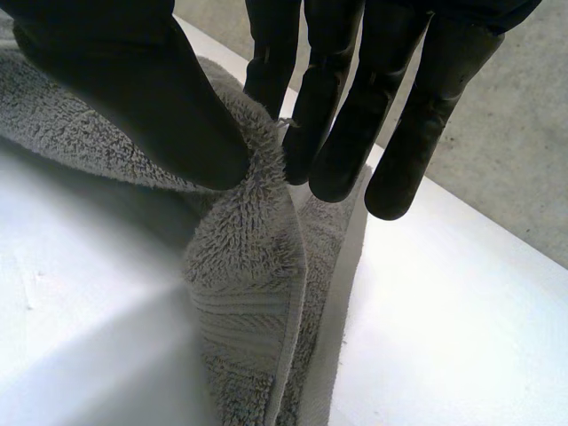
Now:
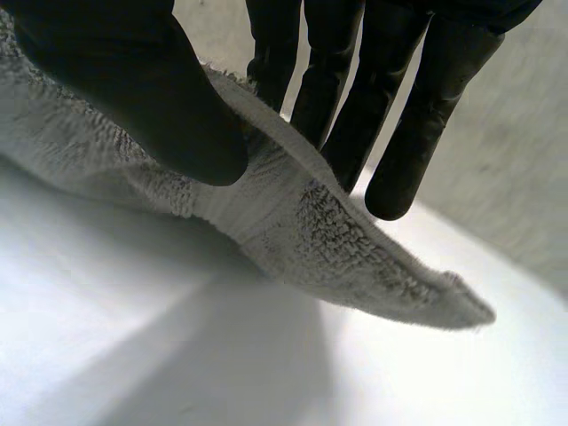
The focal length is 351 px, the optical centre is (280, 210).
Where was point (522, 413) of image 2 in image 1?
out of view
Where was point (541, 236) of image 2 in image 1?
out of view
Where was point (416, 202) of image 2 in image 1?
[498, 227]
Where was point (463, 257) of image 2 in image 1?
[559, 289]
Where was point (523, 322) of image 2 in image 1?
out of view
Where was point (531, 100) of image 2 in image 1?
out of view
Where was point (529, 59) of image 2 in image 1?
out of view
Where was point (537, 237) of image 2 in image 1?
out of view
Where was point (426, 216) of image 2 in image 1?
[511, 243]
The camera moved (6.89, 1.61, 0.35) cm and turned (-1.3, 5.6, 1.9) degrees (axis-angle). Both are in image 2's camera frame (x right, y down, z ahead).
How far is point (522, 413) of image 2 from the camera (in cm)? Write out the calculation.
Match in image 1: out of view, so can't triangulate
Depth ~ 29.7 cm
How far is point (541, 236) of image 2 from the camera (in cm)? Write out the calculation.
Match in image 1: out of view, so can't triangulate
Depth ~ 55.3 cm
